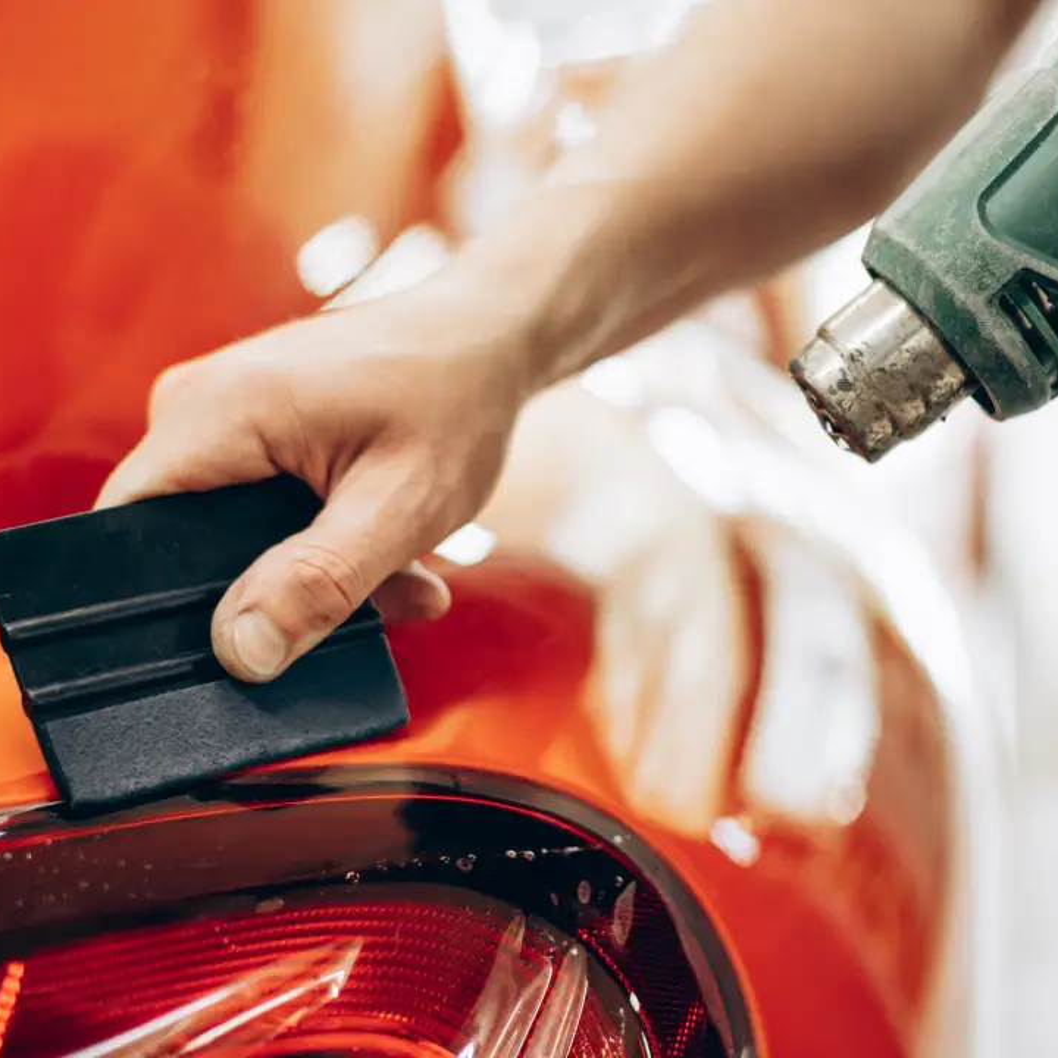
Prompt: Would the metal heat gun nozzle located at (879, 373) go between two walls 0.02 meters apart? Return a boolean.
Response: False

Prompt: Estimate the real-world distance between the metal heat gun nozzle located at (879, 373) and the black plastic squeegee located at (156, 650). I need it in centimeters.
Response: Measured point to point, the metal heat gun nozzle located at (879, 373) and the black plastic squeegee located at (156, 650) are 18.5 centimeters apart.

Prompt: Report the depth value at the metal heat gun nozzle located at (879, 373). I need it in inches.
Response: Along the camera's viewing axis, the metal heat gun nozzle located at (879, 373) is 18.3 inches out.

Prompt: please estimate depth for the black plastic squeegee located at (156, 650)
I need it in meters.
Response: From the viewpoint of this photo, the black plastic squeegee located at (156, 650) is 0.461 meters away.

